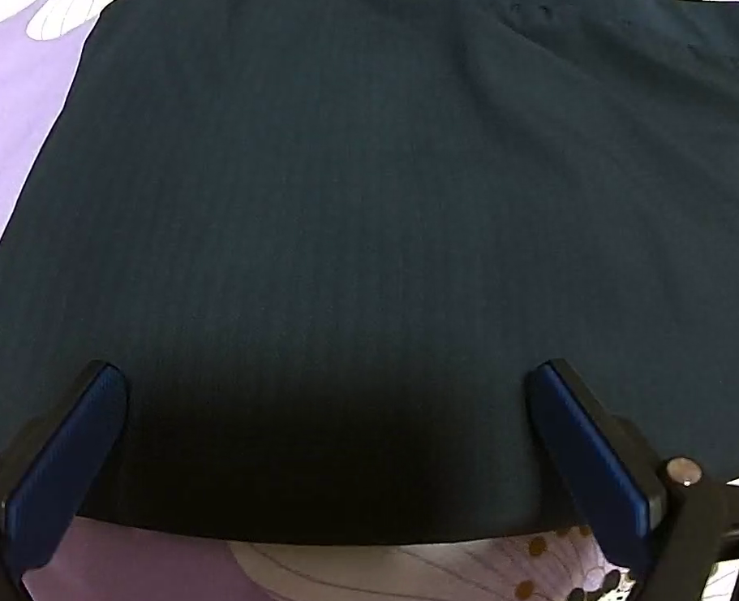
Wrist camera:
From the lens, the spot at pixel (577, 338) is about 13.0 centimetres away.
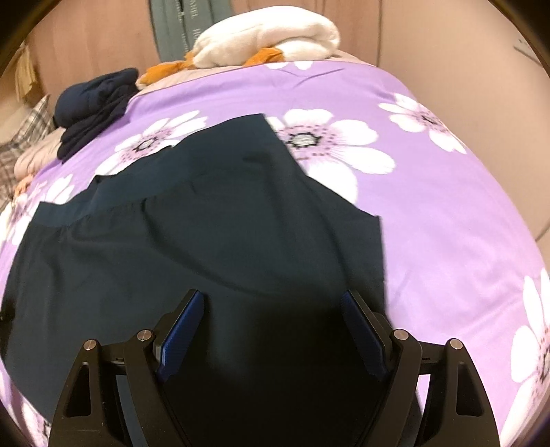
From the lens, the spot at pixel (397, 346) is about 6.4 centimetres away.
